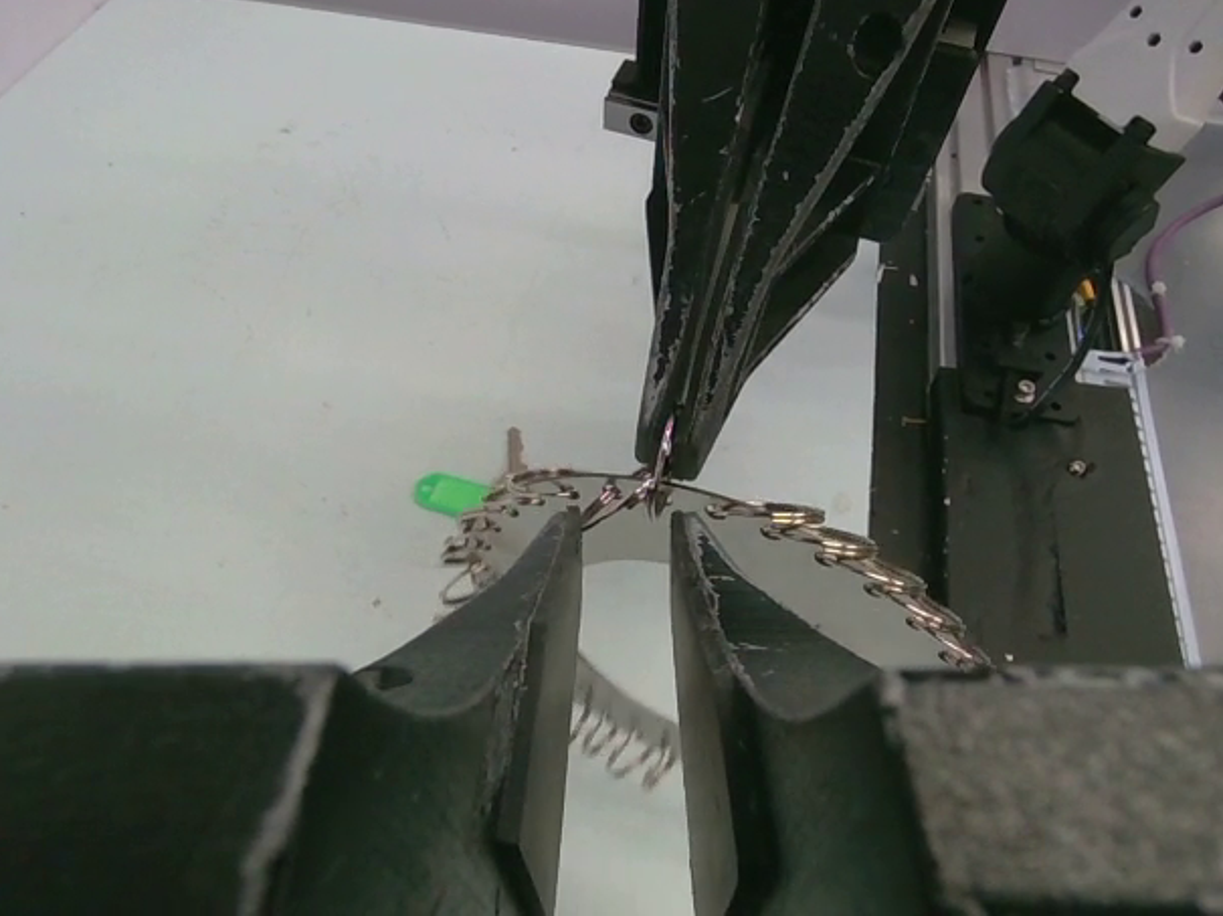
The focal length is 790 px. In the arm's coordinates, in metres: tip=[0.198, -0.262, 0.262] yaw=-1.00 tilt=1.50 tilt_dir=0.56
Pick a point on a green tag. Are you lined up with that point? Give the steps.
Green tag: at (443, 492)
Where the gripper would land if lowered vertically: (618, 797)
Offset right in the picture ≈ -0.096 m
Offset up in the picture ≈ 0.156 m
Picture right, in the arm's axes = (cos(yaw), sin(yaw)) = (cos(-1.00), sin(-1.00)) = (0.540, -0.841)
Picture up, in the arm's axes = (-sin(yaw), cos(yaw)) = (0.841, 0.540)
Move = offset right × picture right + offset up × picture up = -0.096 × (0.540, -0.841) + 0.156 × (0.841, 0.540) = (0.079, 0.165) m
Target = tip + move = (0.198, -0.262) + (0.079, 0.165) = (0.277, -0.097) m
Length of the move = √(0.079² + 0.165²) = 0.183 m
Lined up (within 0.02 m)? 0.183 ≥ 0.02, so no
